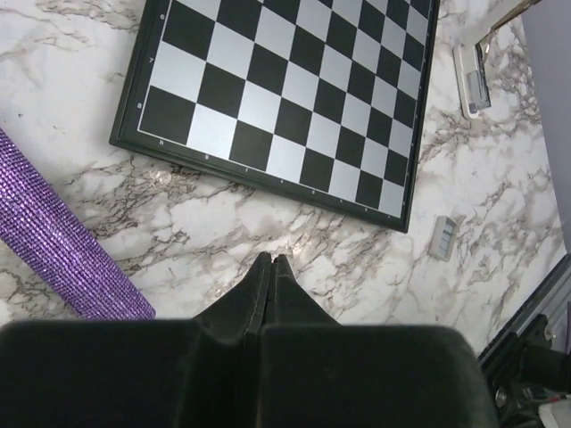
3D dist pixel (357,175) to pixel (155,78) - 20.8 centimetres
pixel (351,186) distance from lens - 35.8 centimetres
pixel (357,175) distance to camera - 36.2 centimetres
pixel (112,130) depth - 24.0 centimetres
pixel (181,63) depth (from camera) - 26.5 centimetres
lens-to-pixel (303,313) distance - 8.4 centimetres
